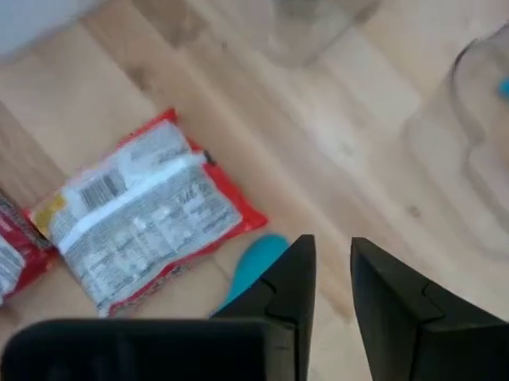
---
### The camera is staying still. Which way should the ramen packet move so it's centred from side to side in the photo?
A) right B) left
A

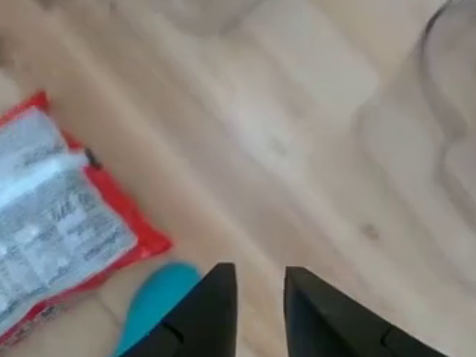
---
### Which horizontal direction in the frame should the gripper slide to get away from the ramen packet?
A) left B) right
B

